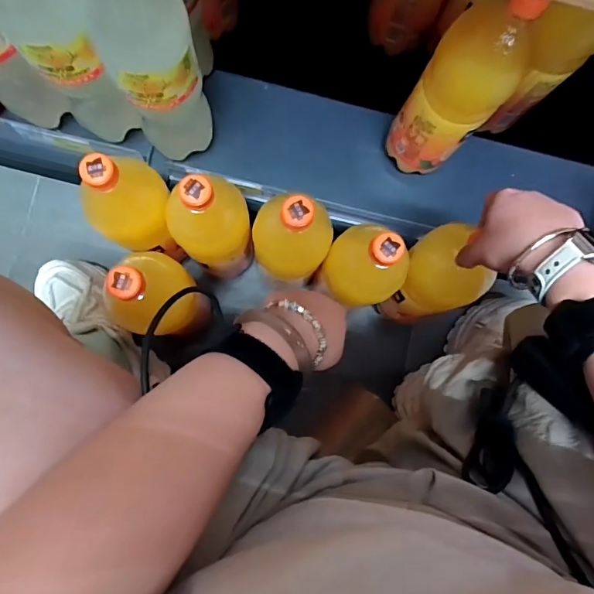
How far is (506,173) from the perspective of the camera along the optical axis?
0.62 m

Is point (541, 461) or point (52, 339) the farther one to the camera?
point (541, 461)

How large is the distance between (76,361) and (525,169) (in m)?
0.61

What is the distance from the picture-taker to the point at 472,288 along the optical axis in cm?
46.4

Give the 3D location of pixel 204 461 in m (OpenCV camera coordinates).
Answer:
(-0.047, 0.084, 0.226)

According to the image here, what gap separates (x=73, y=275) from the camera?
0.58 metres

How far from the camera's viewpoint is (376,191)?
618mm

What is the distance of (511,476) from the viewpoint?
0.999 ft

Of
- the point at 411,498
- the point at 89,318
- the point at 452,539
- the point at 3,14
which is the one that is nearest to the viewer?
the point at 452,539

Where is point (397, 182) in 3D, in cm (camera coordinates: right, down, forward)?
(14.0, -15.9, 61.7)

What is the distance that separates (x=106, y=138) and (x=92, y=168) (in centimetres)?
20.6

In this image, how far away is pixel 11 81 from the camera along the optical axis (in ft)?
1.64

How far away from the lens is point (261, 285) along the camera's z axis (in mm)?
671

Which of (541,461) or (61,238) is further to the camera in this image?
(61,238)

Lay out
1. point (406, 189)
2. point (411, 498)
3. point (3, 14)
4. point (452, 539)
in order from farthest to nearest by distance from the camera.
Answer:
1. point (406, 189)
2. point (3, 14)
3. point (411, 498)
4. point (452, 539)

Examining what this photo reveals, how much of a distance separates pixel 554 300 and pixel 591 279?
2.5 centimetres

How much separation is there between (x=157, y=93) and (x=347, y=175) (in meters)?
0.28

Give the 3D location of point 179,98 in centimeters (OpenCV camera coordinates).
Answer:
(-11.7, -19.7, 44.0)

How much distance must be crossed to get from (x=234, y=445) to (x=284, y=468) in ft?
0.32

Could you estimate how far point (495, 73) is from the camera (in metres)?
0.39

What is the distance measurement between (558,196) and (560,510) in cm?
48.3

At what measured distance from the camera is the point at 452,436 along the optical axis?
0.35m

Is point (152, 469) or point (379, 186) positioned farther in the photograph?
point (379, 186)
